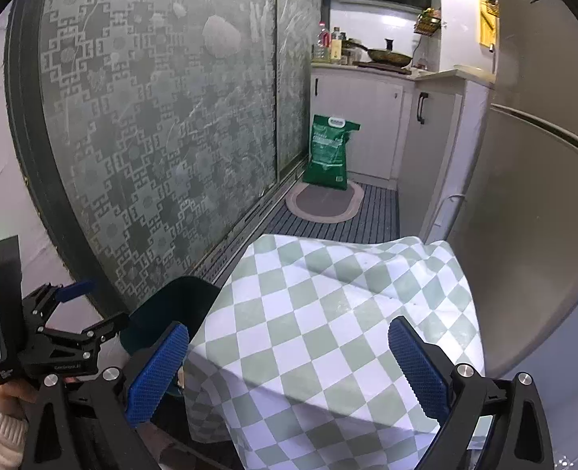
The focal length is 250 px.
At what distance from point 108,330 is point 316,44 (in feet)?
5.15

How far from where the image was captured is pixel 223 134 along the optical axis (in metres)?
0.69

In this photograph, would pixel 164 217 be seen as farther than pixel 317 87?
No

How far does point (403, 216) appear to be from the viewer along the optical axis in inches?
38.56

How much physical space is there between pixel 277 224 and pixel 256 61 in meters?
0.71

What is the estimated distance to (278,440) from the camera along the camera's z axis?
0.16m

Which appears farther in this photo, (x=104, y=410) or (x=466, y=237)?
(x=466, y=237)

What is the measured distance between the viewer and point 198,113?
55.6 centimetres

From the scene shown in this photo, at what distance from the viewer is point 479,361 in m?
0.16

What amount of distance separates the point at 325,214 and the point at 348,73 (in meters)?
0.82

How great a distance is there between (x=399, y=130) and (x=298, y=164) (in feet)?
2.12

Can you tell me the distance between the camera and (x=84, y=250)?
332mm

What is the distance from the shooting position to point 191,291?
19.64 inches

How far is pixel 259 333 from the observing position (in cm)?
21.2

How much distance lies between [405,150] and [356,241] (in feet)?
2.10

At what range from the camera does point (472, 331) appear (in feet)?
0.62

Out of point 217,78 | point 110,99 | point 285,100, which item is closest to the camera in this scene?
point 110,99

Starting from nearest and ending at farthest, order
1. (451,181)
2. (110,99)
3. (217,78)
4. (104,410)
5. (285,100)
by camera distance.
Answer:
(104,410)
(110,99)
(451,181)
(217,78)
(285,100)

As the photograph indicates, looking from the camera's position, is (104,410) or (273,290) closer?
(104,410)

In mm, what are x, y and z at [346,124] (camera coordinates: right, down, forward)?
(332, -645, 1313)

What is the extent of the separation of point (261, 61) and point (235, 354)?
3.061 ft

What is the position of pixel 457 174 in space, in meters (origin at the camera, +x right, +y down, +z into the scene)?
(0.415, -0.155, 0.493)

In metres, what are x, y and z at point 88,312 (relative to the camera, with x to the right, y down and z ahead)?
(-0.367, 0.135, 0.322)
